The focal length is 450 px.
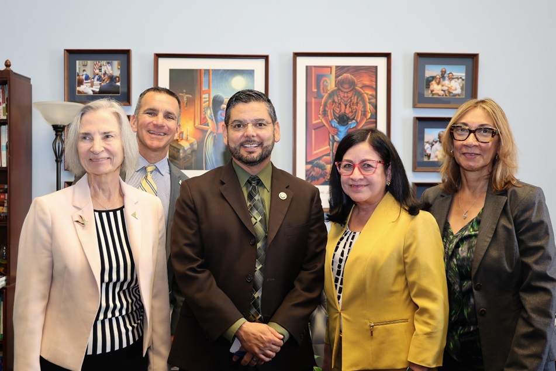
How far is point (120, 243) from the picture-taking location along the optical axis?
6.04ft

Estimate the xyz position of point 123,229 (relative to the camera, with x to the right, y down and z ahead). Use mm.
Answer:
(-637, 182, 1875)

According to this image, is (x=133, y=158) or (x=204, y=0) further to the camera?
(x=204, y=0)

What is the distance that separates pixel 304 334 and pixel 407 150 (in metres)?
2.06

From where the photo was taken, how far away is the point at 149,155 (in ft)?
8.42

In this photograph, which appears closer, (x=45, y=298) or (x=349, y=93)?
(x=45, y=298)

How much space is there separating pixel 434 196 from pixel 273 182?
2.56 ft

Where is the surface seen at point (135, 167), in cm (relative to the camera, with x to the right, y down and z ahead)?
(-64, -8, 205)

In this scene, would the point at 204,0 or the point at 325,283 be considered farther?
the point at 204,0

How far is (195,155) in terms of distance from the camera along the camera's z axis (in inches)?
139

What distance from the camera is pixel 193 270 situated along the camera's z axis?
1884 millimetres

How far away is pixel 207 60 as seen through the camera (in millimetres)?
3510

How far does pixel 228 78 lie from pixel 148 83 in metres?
0.62

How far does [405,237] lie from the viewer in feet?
5.87

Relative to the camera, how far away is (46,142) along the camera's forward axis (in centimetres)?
354

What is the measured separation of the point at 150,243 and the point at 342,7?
2532 mm

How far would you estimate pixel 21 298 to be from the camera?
1712 millimetres

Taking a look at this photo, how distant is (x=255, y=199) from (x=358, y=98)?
1.84 m

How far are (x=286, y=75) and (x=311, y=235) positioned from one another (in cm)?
187

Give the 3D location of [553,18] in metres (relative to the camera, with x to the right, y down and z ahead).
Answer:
(2.20, -1.33, 3.62)

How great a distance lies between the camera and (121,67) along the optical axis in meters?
3.48
